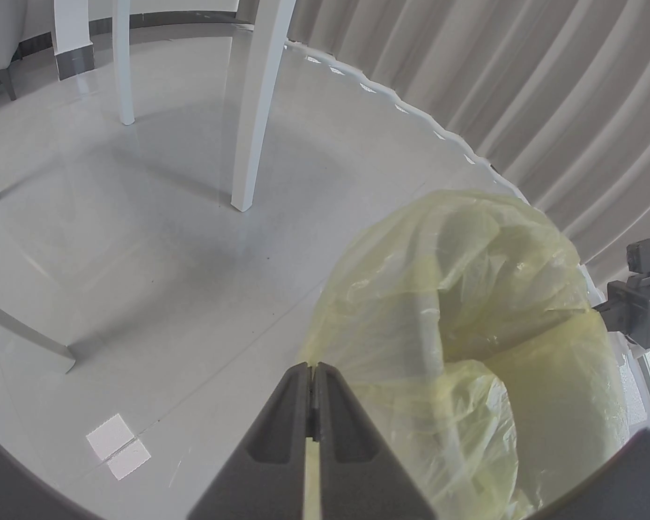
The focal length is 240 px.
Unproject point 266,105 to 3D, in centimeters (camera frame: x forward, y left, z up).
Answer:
(24.8, 6.7, 18.3)

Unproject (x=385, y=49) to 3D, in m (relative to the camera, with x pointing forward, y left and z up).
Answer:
(0.924, -0.317, 1.020)

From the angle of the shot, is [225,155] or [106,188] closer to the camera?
[106,188]

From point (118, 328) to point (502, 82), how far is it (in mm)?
1448

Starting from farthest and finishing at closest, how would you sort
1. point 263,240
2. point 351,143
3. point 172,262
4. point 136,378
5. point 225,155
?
point 351,143 > point 225,155 > point 263,240 > point 172,262 > point 136,378

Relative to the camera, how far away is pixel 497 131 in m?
0.881

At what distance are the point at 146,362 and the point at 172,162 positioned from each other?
13.79 inches

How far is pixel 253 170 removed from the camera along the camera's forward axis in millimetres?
323

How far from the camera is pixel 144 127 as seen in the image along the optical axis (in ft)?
1.315

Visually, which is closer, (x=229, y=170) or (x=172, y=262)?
(x=172, y=262)

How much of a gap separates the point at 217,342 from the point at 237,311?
0.047 metres

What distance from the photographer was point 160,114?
1.444 feet

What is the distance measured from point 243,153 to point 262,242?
0.135 m

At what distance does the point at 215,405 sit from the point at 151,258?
206 millimetres

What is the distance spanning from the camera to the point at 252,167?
318 mm

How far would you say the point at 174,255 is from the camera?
0.979ft

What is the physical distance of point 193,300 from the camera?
0.279 m

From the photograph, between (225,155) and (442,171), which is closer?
(225,155)

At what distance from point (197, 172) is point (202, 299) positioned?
0.245 m

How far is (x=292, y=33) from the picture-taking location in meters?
1.133

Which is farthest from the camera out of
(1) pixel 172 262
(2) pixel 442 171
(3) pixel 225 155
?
(2) pixel 442 171

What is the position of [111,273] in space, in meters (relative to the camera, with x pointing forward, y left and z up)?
(0.249, 0.279, -0.023)

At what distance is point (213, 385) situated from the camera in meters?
0.240
